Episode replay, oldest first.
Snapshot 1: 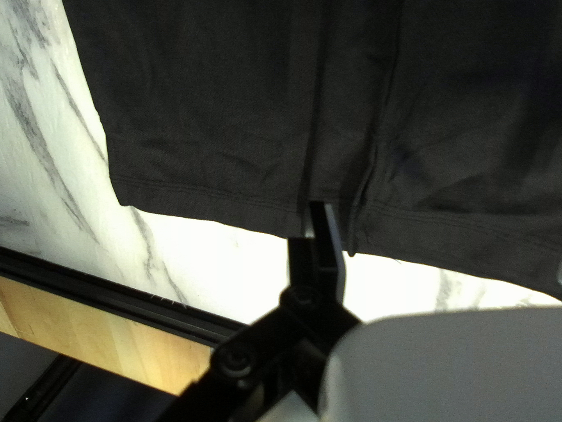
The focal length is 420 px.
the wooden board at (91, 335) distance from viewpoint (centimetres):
40.6
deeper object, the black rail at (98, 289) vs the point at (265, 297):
black rail at (98, 289)
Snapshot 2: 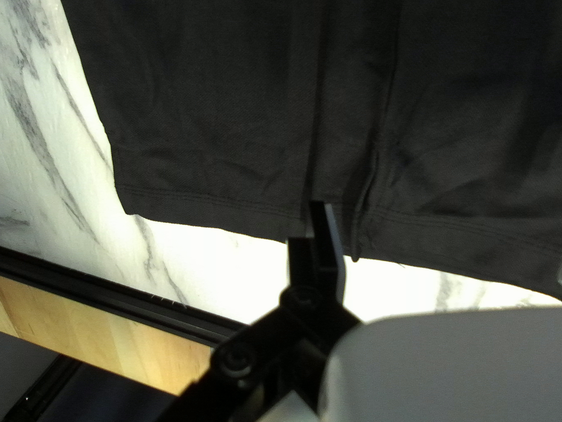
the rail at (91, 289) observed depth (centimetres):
32.5
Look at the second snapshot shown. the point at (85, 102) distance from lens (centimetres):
23.2
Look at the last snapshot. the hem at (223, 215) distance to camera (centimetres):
24.5
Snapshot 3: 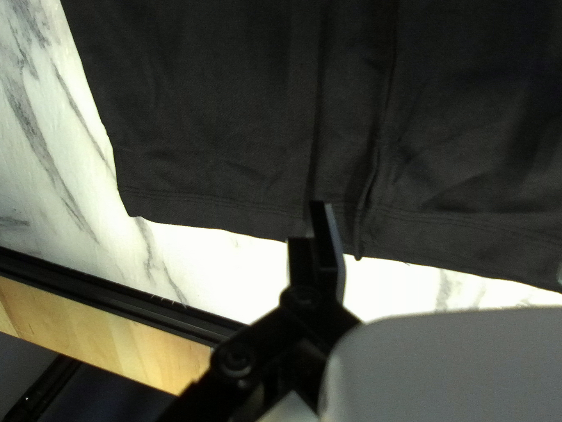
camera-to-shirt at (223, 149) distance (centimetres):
21.9
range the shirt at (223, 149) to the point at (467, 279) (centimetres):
14.4
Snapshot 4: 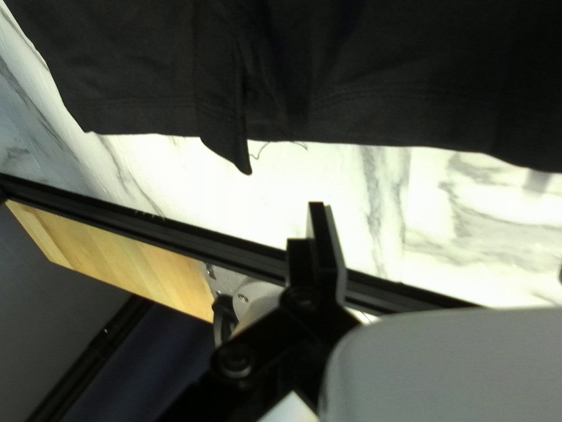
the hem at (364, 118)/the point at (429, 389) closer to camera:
point at (429, 389)
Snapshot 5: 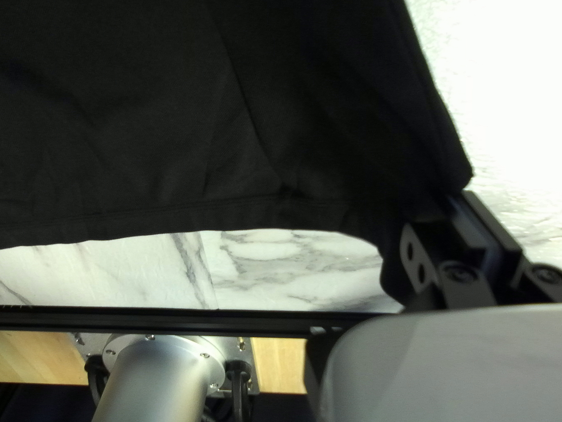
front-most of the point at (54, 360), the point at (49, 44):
point at (49, 44)
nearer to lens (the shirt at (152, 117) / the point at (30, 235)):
shirt at (152, 117)
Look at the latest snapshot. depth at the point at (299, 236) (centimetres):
31.4
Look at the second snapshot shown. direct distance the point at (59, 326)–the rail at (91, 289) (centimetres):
12.9
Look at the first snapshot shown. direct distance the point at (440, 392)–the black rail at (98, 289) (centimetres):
31.0
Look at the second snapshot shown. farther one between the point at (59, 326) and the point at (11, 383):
point at (11, 383)
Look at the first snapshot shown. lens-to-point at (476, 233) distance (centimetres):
20.1
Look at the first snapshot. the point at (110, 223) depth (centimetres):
28.5
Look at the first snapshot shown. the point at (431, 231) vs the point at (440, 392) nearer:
point at (440, 392)
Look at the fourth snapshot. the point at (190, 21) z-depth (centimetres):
19.2
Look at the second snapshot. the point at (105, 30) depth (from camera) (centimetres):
19.8
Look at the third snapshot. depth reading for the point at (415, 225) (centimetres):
20.8
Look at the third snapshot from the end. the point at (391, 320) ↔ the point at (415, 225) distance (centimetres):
14.0
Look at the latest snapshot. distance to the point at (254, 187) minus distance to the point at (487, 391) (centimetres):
20.9
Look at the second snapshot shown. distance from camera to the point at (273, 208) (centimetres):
23.1
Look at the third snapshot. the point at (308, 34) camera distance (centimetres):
17.3
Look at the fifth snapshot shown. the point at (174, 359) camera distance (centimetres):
39.1
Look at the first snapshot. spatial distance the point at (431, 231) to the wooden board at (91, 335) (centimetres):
34.5
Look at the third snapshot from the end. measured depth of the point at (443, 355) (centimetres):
6.9
